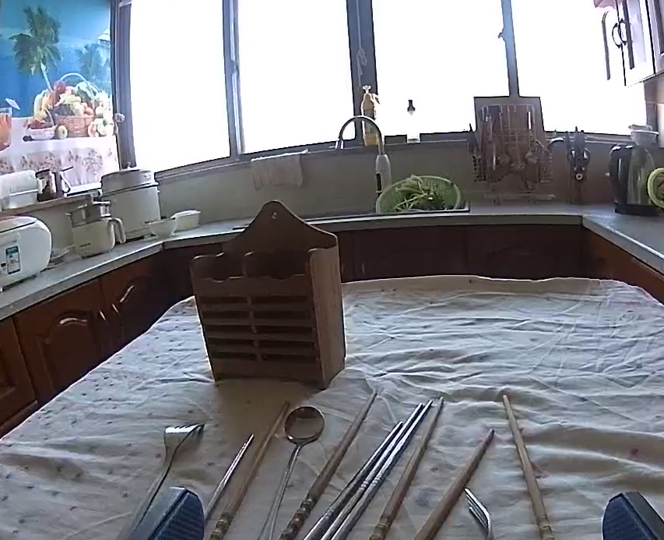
(1) Can you tell if the point at (493, 107) is more than 2 m away from the camera? Answer in JSON.
Solution: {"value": false}
(2) How much farther than the point at (381, 474) is the point at (208, 129) from the camera, in meters? Answer in JSON.
Solution: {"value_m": 2.06}
(3) What's the distance to the point at (178, 76) from the camera position, in meters? Answer in JSON.
Solution: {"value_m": 2.36}
(4) Give me the range from the camera to the point at (476, 185). Use meters. Answer in JSON.
Solution: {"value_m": 1.77}
(5) Depth ordering question: the point at (101, 502) in front of the point at (230, 422) relative to the camera? Answer in JSON.
Solution: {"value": true}
